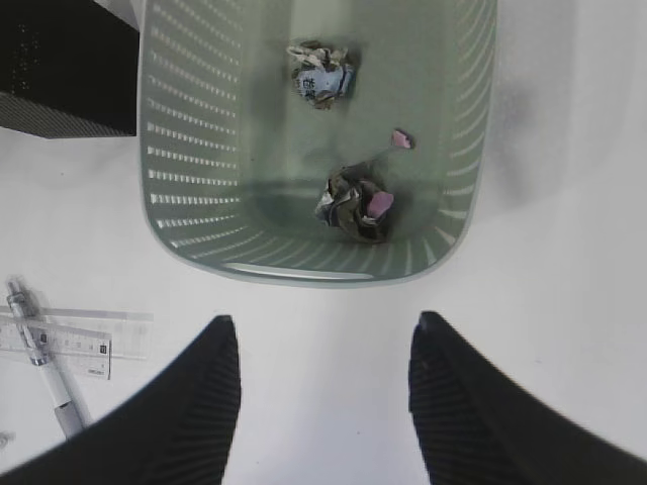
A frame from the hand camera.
the green basket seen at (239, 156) side relative to gripper (left/right): left
estimated depth of the green basket (mm): 308
